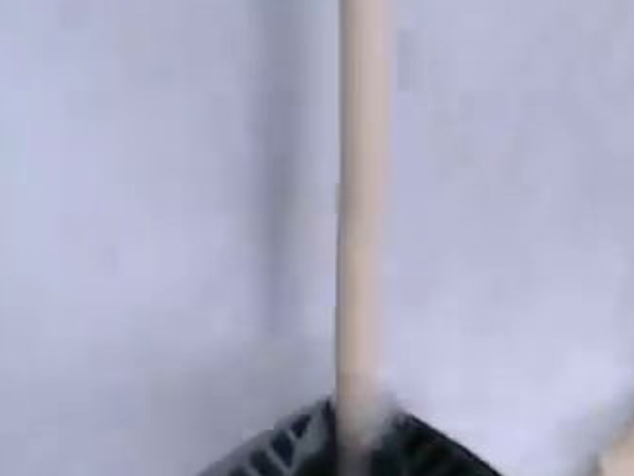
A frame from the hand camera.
- From the camera, how far is the single wooden chopstick at column 363, row 103 in cm? Reply in plain English.
- Somewhere near 12.6 cm.
- What's the camera's distance to the spot at pixel column 394, row 467 in cm? Reply in plain English.
- About 12.0 cm.
- what is distance of the spot at pixel column 12, row 66 to the camera
Measure in cm. Reply in plain English.
- 13.1 cm from the camera.
- From where this photo was taken, how far away is the spot at pixel column 247, row 401 in cm? Reply in plain English.
- The camera is 14.9 cm from the spot at pixel column 247, row 401.
